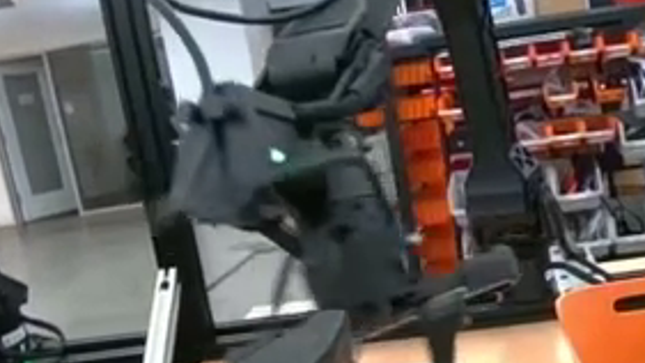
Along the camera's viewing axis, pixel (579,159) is 2.23 metres out.
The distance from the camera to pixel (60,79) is 5.12 metres.
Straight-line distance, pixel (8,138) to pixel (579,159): 4.02 metres.
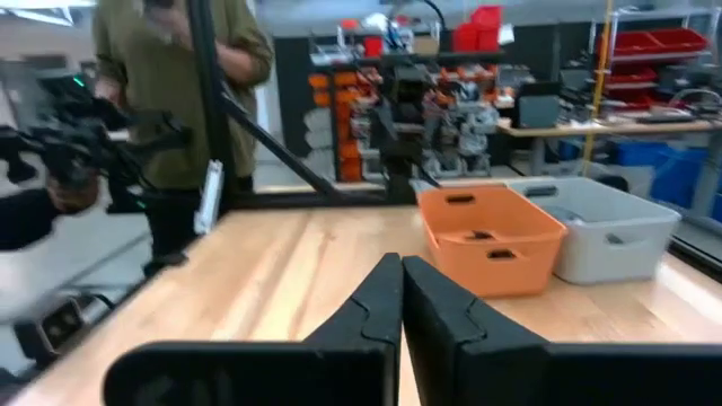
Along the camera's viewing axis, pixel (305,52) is 3.61 metres out.
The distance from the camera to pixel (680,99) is 2.37 metres.
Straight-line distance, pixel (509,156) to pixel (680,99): 1.35 metres.
